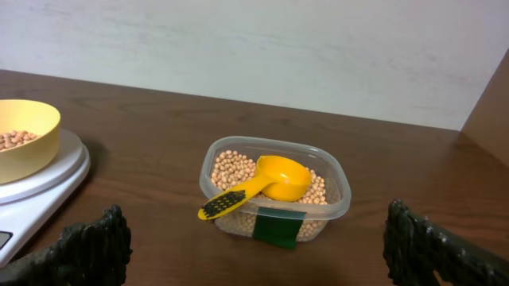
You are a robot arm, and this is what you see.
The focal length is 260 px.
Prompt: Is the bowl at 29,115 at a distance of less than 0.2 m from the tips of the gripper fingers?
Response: Nope

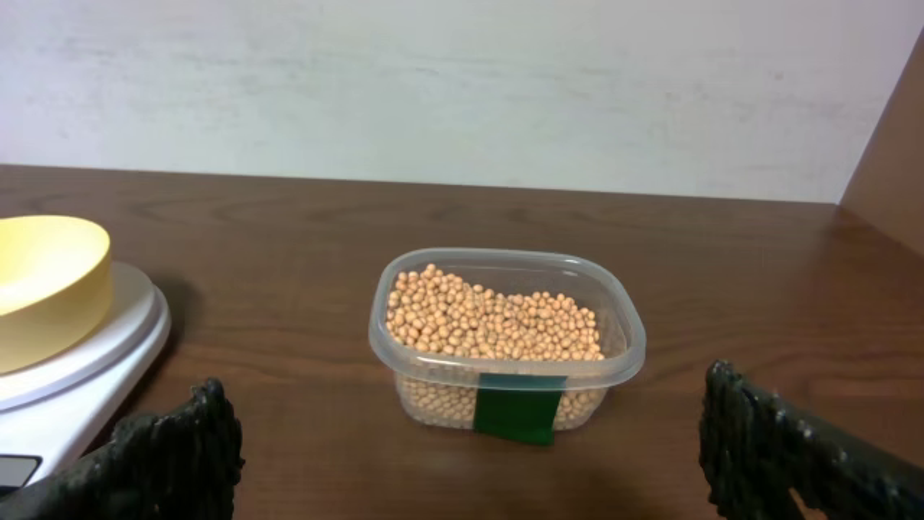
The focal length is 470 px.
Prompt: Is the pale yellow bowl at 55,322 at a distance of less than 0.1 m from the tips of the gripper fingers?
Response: Nope

